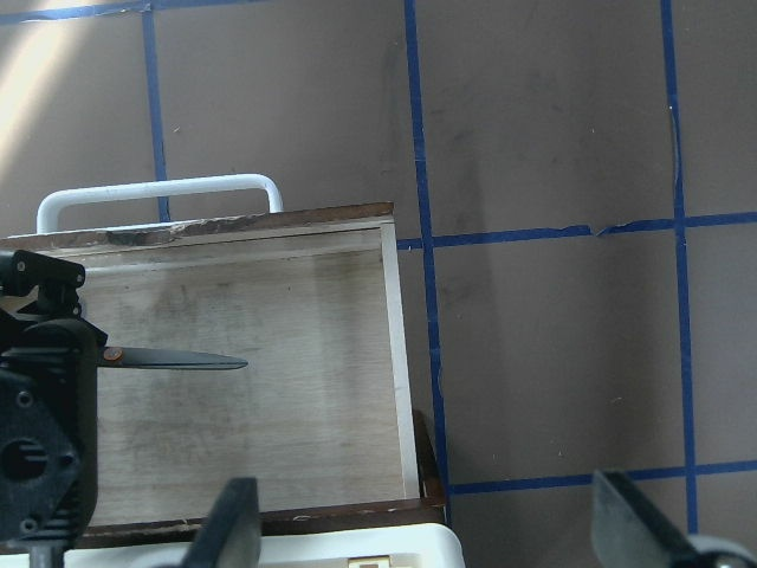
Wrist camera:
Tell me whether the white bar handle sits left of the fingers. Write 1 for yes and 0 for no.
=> 1
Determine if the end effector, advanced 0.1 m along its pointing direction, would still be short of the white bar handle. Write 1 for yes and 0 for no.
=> 1
